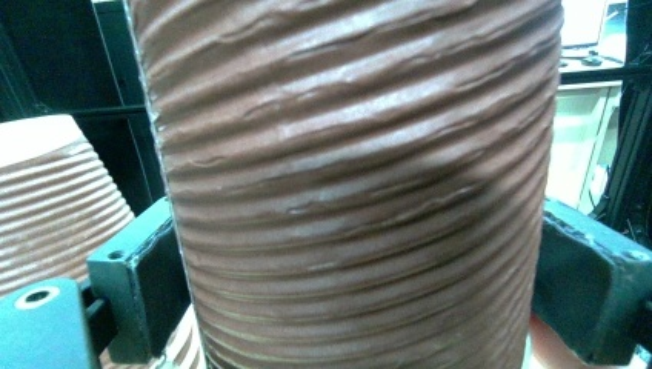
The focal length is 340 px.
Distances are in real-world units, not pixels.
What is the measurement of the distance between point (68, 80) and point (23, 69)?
0.123 m

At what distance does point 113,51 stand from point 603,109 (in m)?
1.925

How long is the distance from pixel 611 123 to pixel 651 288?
1747mm

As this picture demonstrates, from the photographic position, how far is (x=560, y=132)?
1.436 metres

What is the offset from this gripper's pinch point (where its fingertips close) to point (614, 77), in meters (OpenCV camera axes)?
(0.859, -0.326, 0.883)

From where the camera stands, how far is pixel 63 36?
1.133 metres

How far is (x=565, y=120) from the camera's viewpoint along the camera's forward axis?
1408 mm

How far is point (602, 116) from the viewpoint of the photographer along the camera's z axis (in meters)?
1.378

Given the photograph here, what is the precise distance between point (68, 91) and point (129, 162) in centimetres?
31.1

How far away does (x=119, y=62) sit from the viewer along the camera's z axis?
120.4cm

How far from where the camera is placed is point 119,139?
49.08 inches

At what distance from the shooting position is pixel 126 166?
1.297 m

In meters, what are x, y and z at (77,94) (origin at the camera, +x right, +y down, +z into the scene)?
(-0.889, -0.322, 1.191)

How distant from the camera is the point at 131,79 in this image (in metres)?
1.229

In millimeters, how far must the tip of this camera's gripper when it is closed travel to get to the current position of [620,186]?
1415

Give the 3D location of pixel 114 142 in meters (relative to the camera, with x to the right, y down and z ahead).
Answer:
(-0.789, -0.157, 1.245)

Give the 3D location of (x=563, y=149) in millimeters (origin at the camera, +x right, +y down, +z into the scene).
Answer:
(1061, -152, 1475)

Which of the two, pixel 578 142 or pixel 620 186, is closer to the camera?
pixel 620 186

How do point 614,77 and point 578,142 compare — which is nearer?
point 614,77

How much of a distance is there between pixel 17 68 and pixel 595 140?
2215 mm

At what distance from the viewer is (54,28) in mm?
1120

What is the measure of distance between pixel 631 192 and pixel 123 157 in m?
1.809
